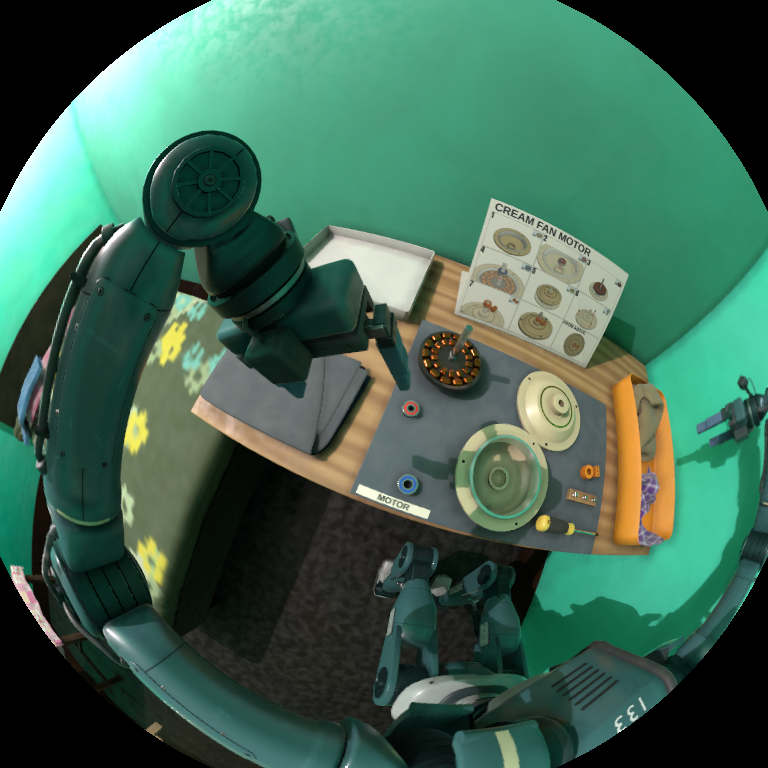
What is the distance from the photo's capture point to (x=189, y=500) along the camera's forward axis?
0.544m

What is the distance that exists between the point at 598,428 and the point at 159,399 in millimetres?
1369

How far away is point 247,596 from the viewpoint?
0.800 m

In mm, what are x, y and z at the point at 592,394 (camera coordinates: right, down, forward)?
(575, 29, 534)

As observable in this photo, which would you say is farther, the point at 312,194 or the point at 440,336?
the point at 312,194

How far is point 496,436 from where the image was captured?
0.410 metres

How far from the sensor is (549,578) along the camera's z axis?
0.700 metres

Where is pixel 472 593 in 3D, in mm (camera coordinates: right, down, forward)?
(308, 729, 633)

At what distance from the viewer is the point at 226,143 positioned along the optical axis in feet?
0.199

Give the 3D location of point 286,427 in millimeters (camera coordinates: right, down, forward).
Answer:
(-168, 75, 412)

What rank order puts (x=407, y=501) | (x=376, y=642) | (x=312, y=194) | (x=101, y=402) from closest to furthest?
1. (x=101, y=402)
2. (x=407, y=501)
3. (x=312, y=194)
4. (x=376, y=642)

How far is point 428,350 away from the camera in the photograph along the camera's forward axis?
48.3cm

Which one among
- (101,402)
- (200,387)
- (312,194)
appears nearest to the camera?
(101,402)

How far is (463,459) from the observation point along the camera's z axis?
39.4cm

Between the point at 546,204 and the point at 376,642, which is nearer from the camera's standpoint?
the point at 546,204

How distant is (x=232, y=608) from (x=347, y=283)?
1.525 metres

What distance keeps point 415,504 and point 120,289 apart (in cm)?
44.6

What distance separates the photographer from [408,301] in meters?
0.595

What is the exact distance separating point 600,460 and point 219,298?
74.6cm

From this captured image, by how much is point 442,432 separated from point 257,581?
1184 mm

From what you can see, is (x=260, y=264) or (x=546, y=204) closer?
(x=260, y=264)

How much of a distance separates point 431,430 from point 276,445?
0.939ft

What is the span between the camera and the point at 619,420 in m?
0.485
